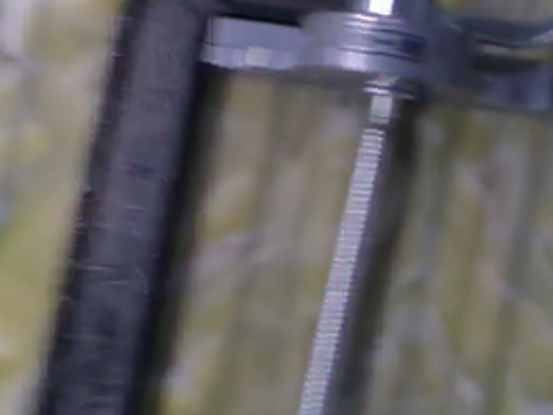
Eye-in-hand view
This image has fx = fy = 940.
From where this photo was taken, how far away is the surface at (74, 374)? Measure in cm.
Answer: 41.4
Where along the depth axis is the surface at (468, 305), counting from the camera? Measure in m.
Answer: 0.420
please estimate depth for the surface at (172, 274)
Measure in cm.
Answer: 42.7
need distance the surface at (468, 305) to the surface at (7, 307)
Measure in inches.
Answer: 8.2
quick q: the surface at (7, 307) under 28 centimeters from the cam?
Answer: No
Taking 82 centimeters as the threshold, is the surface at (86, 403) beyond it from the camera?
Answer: No
